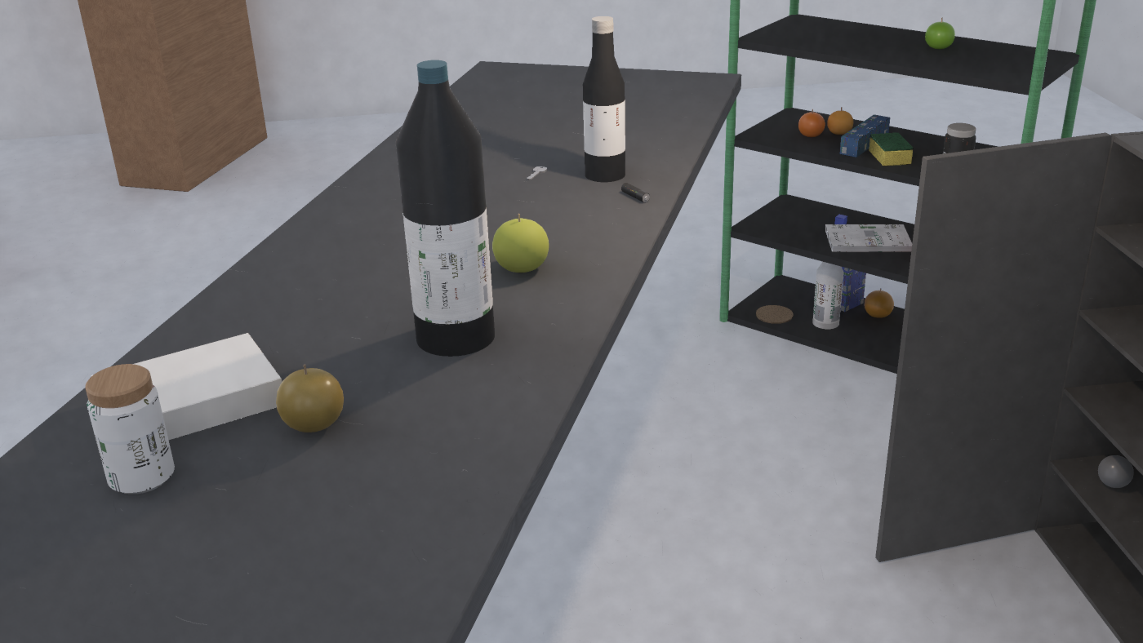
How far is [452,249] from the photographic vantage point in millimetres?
1223

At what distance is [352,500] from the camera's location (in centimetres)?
105.8

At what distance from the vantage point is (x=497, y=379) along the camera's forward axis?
1236mm

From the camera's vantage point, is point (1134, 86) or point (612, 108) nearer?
point (612, 108)

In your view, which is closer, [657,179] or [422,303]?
[422,303]

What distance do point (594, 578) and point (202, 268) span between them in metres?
1.744

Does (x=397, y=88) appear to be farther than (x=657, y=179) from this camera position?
Yes

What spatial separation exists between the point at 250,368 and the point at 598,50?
28.05 inches

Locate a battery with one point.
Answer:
[635, 192]

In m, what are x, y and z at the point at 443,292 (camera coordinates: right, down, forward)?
(-0.135, -0.031, 1.245)

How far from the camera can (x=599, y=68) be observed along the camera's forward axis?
1.650m

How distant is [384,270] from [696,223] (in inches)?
84.47

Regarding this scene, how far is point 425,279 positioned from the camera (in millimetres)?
1244

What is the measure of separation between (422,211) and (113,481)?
1.289 ft

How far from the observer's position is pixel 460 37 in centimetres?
443.5

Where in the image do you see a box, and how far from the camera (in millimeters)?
[213,384], 1180 millimeters

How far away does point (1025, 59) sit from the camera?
2443mm

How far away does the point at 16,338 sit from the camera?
9.874ft

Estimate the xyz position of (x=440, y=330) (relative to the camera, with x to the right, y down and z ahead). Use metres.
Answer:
(-0.141, 0.009, 1.268)
